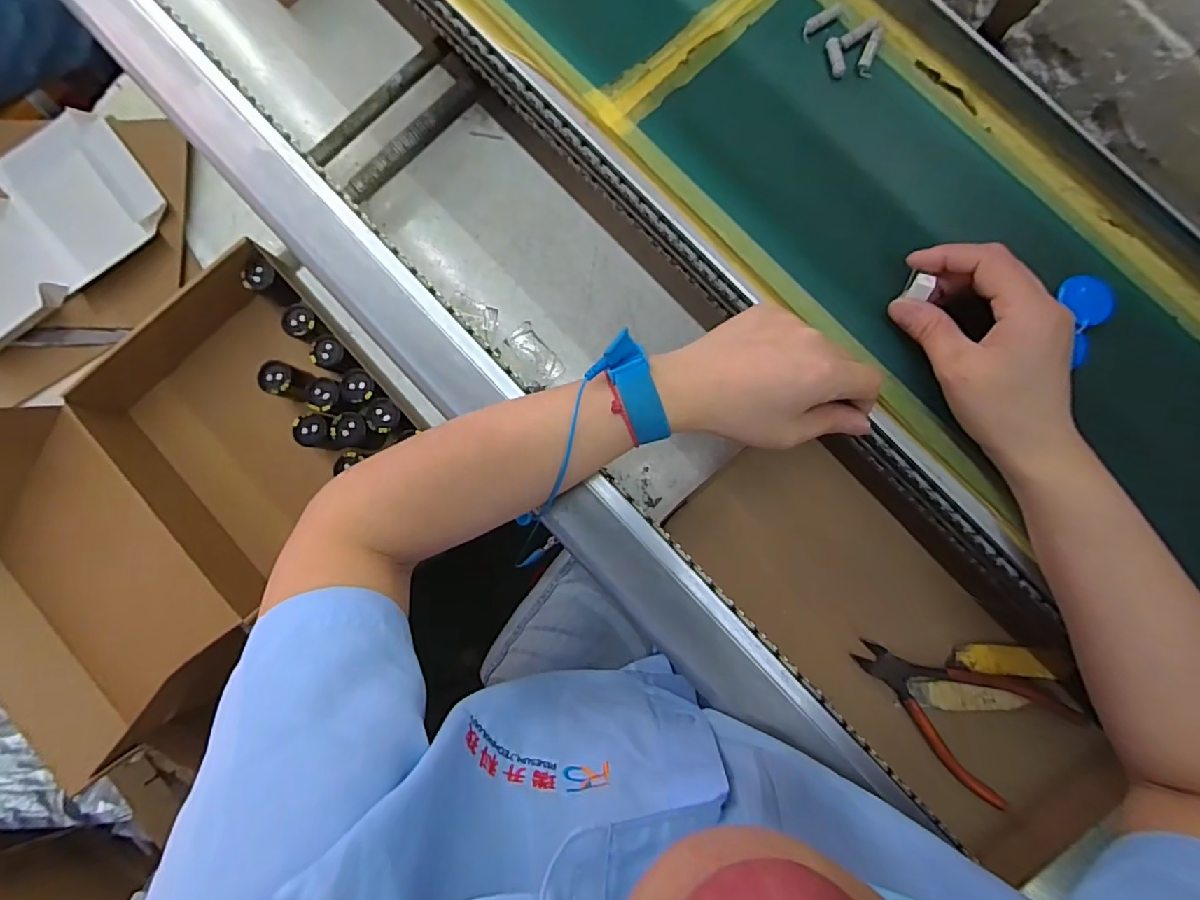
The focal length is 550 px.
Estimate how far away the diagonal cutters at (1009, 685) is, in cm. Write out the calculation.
Opposite edges: (852, 658), (1006, 805)
True size ≈ 16.0 cm
Size in the image = √((1006 - 852)² + (805 - 658)²) = 213 px
Distance from the camera = focal length · true size / size in the image = 550 · 16.0 / 213 = 41.3 cm
